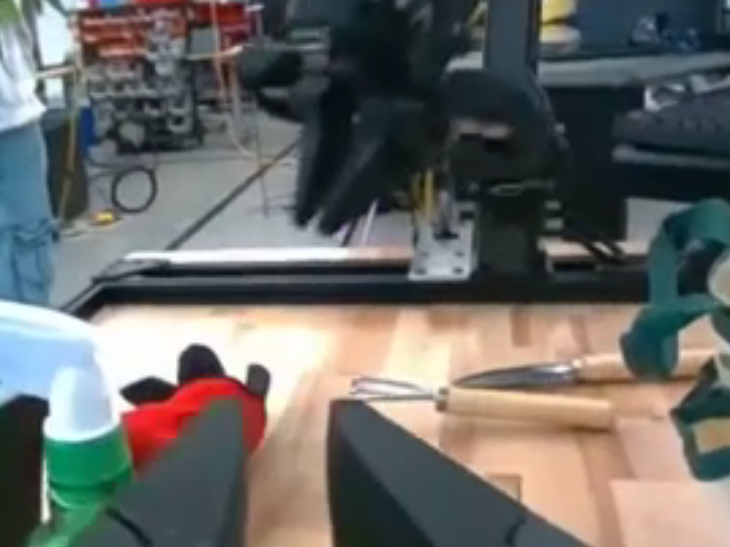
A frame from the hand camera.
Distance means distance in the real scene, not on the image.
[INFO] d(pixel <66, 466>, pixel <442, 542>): 11 in
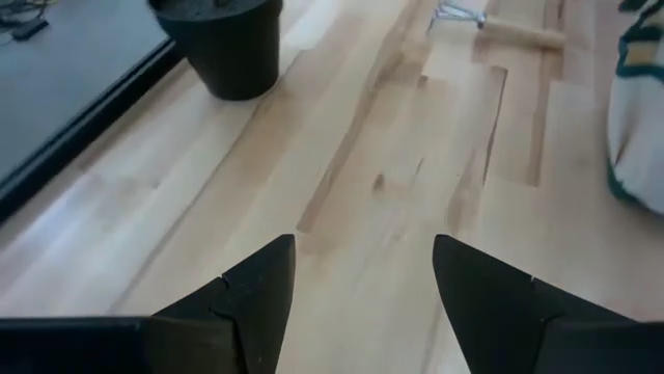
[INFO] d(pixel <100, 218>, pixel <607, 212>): 16 in
